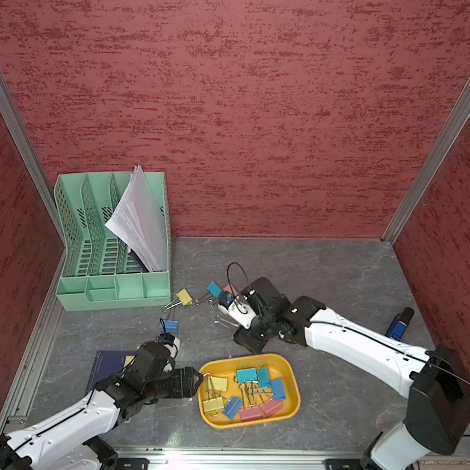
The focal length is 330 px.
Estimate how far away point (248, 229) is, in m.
1.24
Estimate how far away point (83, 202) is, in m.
1.00
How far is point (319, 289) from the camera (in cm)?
109.8
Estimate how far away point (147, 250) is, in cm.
100.6
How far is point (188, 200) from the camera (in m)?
1.14
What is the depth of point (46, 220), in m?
1.14
